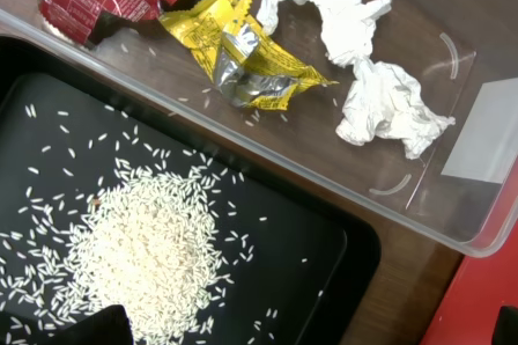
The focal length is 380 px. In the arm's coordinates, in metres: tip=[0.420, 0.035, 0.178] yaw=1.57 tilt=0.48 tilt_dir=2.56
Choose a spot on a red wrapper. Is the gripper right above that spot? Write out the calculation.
Red wrapper: pixel (74, 1)
Where the gripper would land: (242, 224)
Error right in the image ≈ -0.097 m
Error up in the image ≈ 0.134 m
Image right, in the arm's axes = (cos(yaw), sin(yaw)) = (cos(1.57), sin(1.57)) = (0.001, 1.000)
Image up, in the arm's axes = (-sin(yaw), cos(yaw)) = (-1.000, 0.001)
Move = error right × image right + error up × image up = -0.097 × (0.001, 1.000) + 0.134 × (-1.000, 0.001) = (-0.134, -0.097) m
Target = tip + move = (0.420, 0.035) + (-0.134, -0.097) = (0.286, -0.062) m
Distance to move = √((-0.134)² + (-0.097)²) = 0.165 m
Lined up (within 0.02 m)? 0.165 ≥ 0.02, so no
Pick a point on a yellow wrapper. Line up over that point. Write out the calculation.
Yellow wrapper: pixel (202, 27)
Where the gripper would land: (242, 224)
Error right in the image ≈ -0.027 m
Error up in the image ≈ 0.133 m
Image right, in the arm's axes = (cos(yaw), sin(yaw)) = (cos(1.57), sin(1.57)) = (0.001, 1.000)
Image up, in the arm's axes = (-sin(yaw), cos(yaw)) = (-1.000, 0.001)
Move = error right × image right + error up × image up = -0.027 × (0.001, 1.000) + 0.133 × (-1.000, 0.001) = (-0.133, -0.027) m
Target = tip + move = (0.420, 0.035) + (-0.133, -0.027) = (0.287, 0.008) m
Distance to move = √((-0.133)² + (-0.027)²) = 0.136 m
Lined up before the move (within 0.02 m)? 0.136 ≥ 0.02, so no
